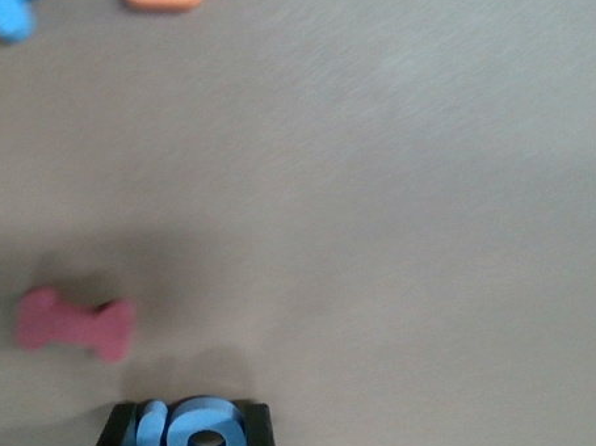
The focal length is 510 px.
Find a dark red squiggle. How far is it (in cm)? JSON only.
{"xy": [74, 324], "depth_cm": 14.6}
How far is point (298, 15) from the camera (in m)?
0.143
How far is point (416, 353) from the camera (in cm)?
16.2
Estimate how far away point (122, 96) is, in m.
0.144
